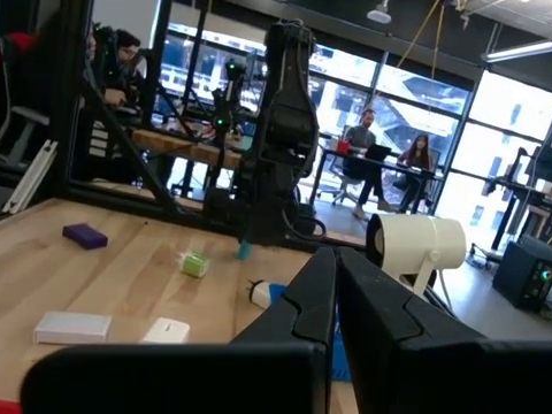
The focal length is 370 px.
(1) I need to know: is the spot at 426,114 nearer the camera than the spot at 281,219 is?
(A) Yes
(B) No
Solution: B
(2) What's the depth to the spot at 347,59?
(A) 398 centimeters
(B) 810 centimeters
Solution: A
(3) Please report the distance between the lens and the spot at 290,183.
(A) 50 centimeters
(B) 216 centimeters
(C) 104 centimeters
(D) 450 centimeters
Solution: A
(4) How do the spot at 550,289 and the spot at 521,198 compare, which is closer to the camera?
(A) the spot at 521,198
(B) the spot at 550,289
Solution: B
